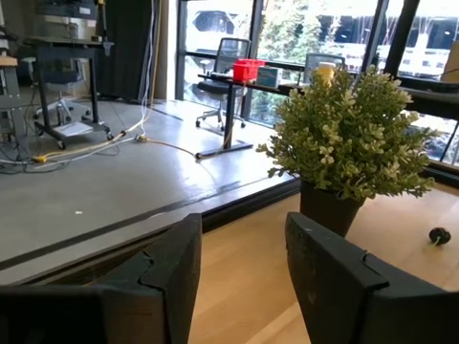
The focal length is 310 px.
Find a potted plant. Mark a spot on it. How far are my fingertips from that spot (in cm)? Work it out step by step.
Where the fingertips would meet: at (245, 229), depth ≈ 11.0 cm
Potted plant: at (350, 143), depth ≈ 31.2 cm
Ahead = object depth - fingertip depth = 31.2 - 11.0 = 20.2 cm
Right of the fingertips ≈ 12.5 cm
Down from the fingertips ≈ -5.1 cm
Distance = √(ahead² + right² + down²) = √(20.2² + 12.5² + (-5.1)²) = 24.3 cm
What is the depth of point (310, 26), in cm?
300.9
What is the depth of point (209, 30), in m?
3.611
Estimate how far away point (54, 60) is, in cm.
255.8
